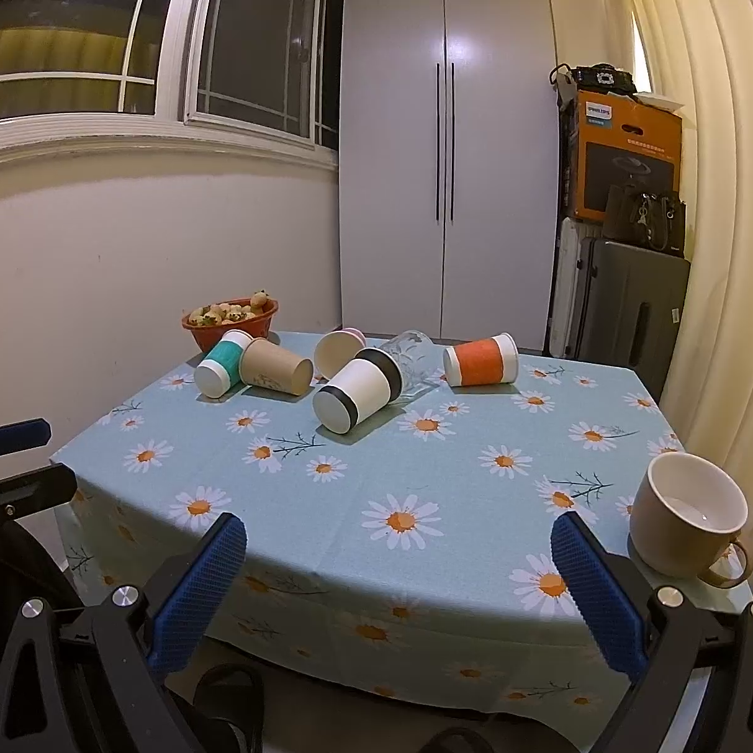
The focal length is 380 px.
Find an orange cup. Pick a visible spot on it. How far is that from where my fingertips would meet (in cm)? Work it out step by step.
Where the fingertips would meet: pixel (398, 517), depth ≈ 12.9 cm
Orange cup: pixel (478, 362), depth ≈ 49.5 cm
Ahead = object depth − fingertip depth = 49.5 − 12.9 = 36.6 cm
Right of the fingertips ≈ 10.9 cm
Down from the fingertips ≈ -10.3 cm
Distance = √(ahead² + right² + down²) = √(36.6² + 10.9² + (-10.3)²) = 39.6 cm
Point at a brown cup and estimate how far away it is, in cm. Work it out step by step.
Position in the image: (267, 365)
Opposite edges: (271, 388), (281, 347)
Size in pixels = √((281 − 271)² + (388 − 347)²) = 42 px
Real size ≈ 5.6 cm
Distance = focal length × real size / size in pixels = 380 × 5.6 / 42 = 50.7 cm
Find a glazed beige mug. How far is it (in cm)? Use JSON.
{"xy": [709, 516], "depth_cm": 24.3}
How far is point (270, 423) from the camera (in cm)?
44.4
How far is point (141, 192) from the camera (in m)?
0.642
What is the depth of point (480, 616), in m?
0.231
